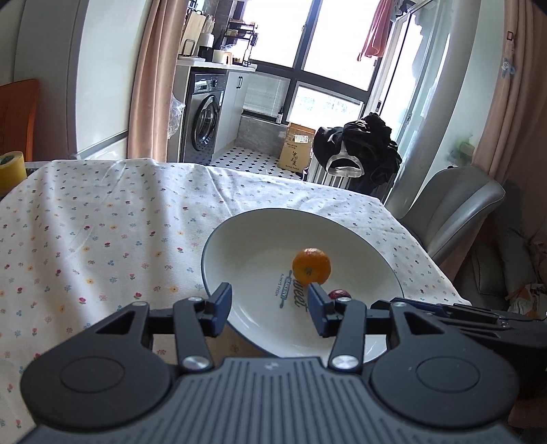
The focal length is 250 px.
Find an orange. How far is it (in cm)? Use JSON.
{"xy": [310, 264], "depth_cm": 24.9}
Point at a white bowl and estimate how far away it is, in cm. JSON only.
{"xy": [251, 250], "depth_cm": 27.6}
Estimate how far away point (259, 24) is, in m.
2.138
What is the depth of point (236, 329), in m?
0.166
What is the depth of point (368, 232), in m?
0.399
